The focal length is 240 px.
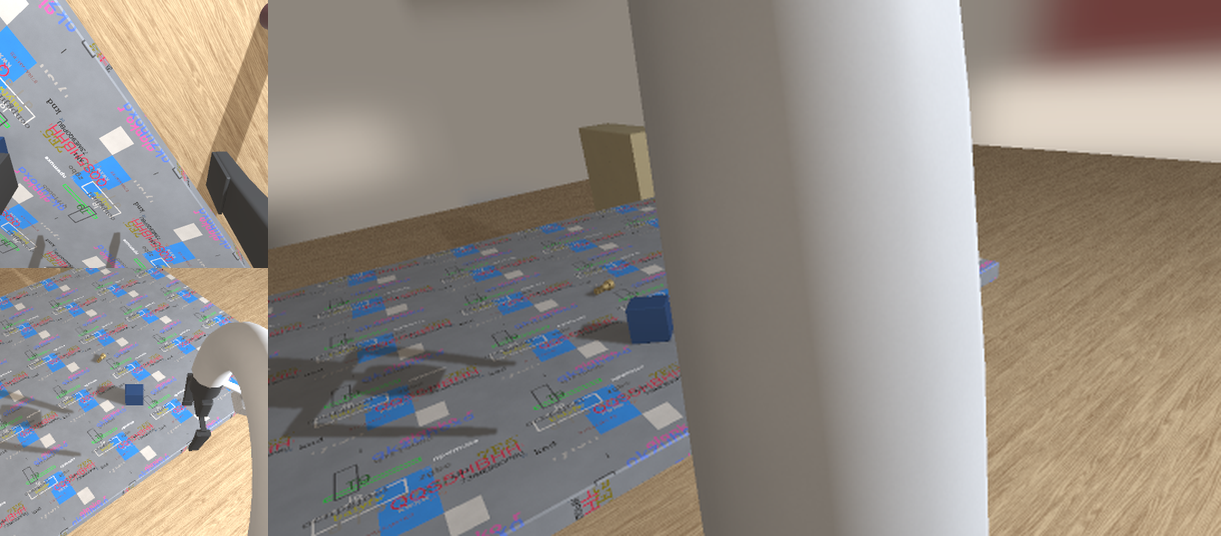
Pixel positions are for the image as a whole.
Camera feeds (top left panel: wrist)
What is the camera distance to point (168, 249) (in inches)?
16.93

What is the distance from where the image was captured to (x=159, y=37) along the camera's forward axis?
34.03 inches

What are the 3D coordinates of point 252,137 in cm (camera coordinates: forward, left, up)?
(101.6, -48.7, -1.4)

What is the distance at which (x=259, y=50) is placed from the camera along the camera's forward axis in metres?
0.852

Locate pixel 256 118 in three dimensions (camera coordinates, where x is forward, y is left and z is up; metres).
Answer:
(0.975, -0.485, 0.060)

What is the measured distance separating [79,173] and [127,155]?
0.273ft

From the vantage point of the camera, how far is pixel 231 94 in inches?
36.94

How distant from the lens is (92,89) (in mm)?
298

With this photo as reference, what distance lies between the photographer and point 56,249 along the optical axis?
46.7 cm

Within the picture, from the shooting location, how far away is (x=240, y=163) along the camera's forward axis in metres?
1.083

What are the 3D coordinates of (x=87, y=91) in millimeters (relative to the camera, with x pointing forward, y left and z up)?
(300, 58, 52)

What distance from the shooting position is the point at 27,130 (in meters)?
0.337

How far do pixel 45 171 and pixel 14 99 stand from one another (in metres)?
0.120

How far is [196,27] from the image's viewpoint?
0.836 meters
